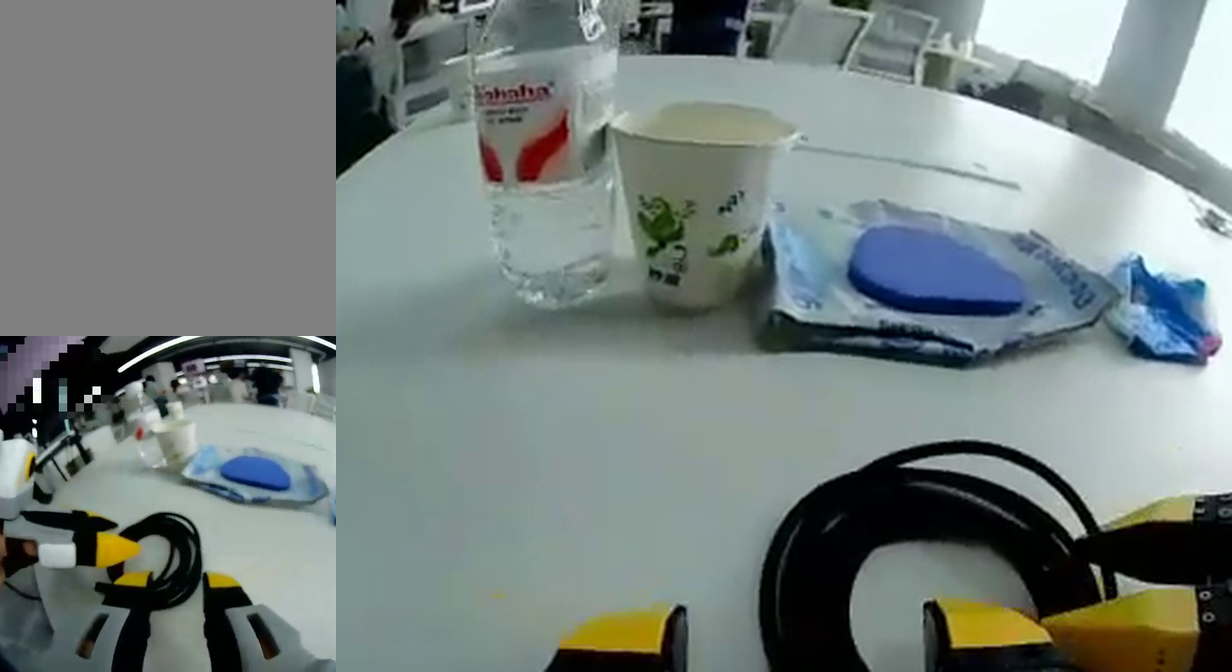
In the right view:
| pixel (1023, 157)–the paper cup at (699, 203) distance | 58 cm |
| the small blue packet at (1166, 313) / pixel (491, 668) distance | 44 cm |
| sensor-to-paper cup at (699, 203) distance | 18 cm |
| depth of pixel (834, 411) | 19 cm |
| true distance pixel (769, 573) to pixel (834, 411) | 7 cm |
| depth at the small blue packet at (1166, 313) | 29 cm |
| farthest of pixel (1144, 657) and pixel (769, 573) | pixel (769, 573) |
